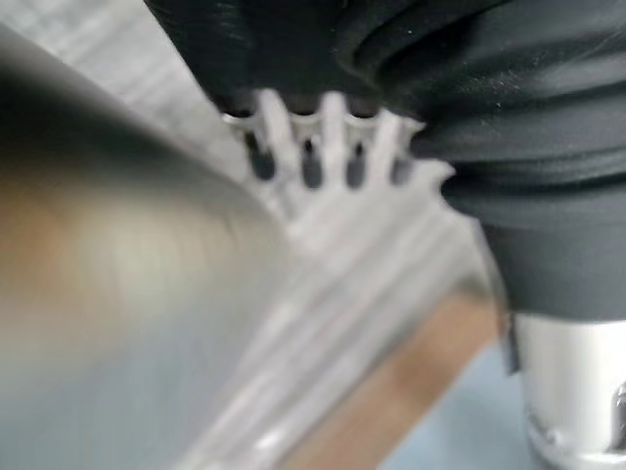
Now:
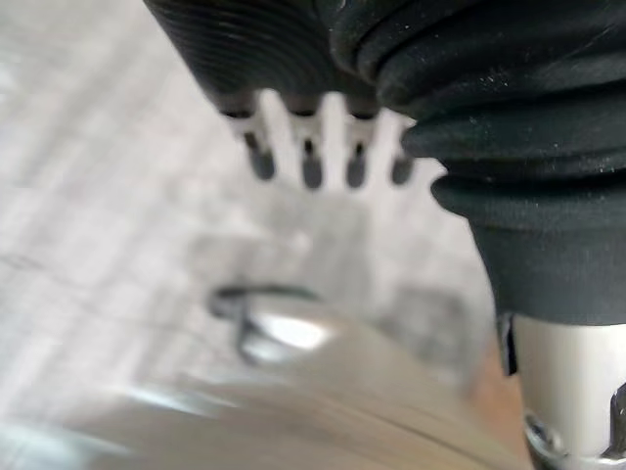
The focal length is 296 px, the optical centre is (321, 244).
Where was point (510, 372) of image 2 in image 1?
on the gripper
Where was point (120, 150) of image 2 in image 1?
hidden
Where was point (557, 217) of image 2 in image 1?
on the gripper
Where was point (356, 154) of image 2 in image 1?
on the gripper
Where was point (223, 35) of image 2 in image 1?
on the gripper
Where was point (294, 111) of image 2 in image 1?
on the gripper
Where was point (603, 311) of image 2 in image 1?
on the gripper
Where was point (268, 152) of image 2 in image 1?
on the gripper
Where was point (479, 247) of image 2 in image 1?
on the gripper
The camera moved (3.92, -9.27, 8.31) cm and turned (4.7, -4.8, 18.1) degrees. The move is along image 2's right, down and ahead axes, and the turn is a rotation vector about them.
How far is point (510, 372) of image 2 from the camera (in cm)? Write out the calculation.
In image 1: it moves with the camera, so can't triangulate
Estimated depth ≈ 9.8 cm
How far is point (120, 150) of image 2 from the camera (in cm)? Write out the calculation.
In image 1: hidden, so can't triangulate
Estimated depth ≈ 49.9 cm
